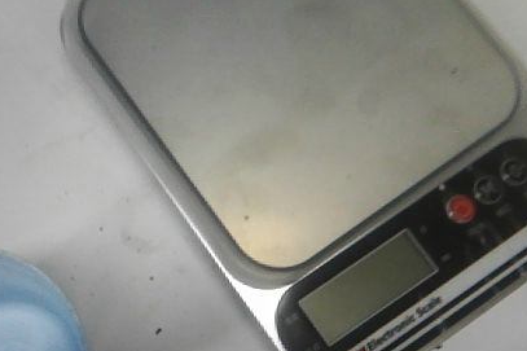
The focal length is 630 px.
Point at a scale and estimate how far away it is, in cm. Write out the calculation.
Location: (299, 118)
Edge pixels: (183, 219), (476, 13)
Size in the image = sqrt((476 - 183)^2 + (219 - 13)^2) = 358 px
Real size ≈ 14.2 cm
Distance from the camera = focal length * real size / size in the image = 630 * 14.2 / 358 = 25.0 cm
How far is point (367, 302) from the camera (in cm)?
25.0
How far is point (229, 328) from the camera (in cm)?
26.8
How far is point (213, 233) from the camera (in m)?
0.24
